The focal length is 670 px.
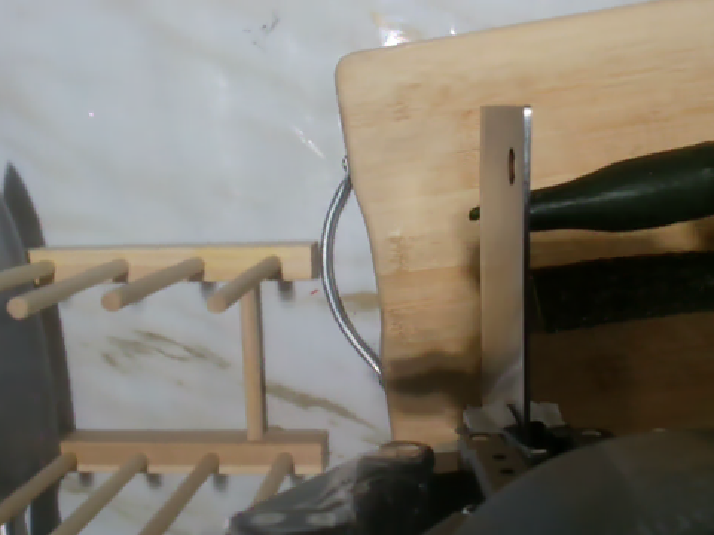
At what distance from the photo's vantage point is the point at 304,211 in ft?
1.254

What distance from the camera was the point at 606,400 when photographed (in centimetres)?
36.1

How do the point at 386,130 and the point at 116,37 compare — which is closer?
the point at 386,130

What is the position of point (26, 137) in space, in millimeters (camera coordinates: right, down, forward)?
(-186, -73, 393)

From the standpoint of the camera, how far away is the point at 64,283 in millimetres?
325

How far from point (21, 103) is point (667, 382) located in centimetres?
38.9

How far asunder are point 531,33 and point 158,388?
0.289m

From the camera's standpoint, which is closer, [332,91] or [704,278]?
[704,278]

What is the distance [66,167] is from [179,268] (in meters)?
0.103

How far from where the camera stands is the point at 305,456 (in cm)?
38.5

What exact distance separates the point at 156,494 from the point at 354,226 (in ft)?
0.671

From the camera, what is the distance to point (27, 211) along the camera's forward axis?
0.400 meters

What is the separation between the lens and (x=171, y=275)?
0.338 metres

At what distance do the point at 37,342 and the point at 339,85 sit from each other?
0.712ft

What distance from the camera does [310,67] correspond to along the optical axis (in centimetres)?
37.1

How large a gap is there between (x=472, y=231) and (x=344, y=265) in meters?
0.076

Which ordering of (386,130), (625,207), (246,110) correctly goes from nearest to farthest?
(625,207), (386,130), (246,110)

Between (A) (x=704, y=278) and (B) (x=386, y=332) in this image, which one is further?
(B) (x=386, y=332)

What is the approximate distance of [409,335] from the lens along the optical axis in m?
0.368

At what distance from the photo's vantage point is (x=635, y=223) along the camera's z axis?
325 mm

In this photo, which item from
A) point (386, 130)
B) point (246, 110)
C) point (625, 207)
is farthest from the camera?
point (246, 110)

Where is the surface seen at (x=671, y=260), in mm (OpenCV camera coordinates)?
(156, -3, 326)

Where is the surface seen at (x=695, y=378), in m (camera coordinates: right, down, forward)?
(0.182, 0.060, 0.354)
